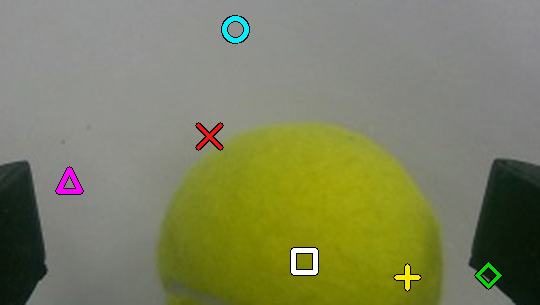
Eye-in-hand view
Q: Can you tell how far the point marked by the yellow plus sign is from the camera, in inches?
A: about 3.2 inches
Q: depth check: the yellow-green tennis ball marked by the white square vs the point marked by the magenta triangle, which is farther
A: the point marked by the magenta triangle
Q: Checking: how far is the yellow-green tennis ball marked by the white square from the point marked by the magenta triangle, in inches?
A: about 4.0 inches
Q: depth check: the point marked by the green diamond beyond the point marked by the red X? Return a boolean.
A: false
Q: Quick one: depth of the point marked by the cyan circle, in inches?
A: about 6.4 inches
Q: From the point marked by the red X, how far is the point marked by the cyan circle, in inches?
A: about 1.7 inches
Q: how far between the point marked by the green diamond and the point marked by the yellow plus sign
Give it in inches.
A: about 0.8 inches
